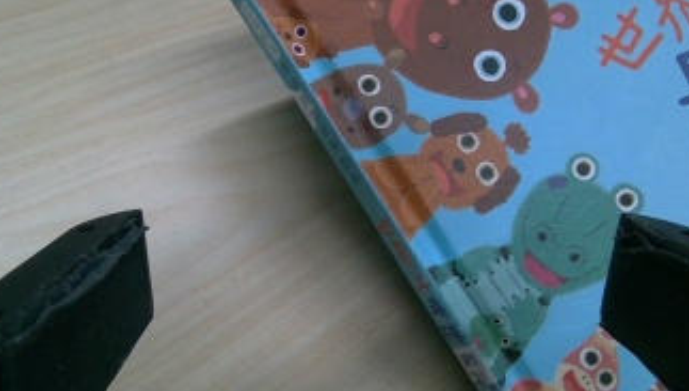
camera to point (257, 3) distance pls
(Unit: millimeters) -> Roughly 133 millimeters from the viewpoint.
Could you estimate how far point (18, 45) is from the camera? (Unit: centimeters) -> 17 centimeters from the camera.
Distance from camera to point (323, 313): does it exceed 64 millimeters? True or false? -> true
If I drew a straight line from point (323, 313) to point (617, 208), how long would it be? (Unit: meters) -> Somewhere around 0.09 meters.
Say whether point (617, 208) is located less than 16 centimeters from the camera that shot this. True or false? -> true
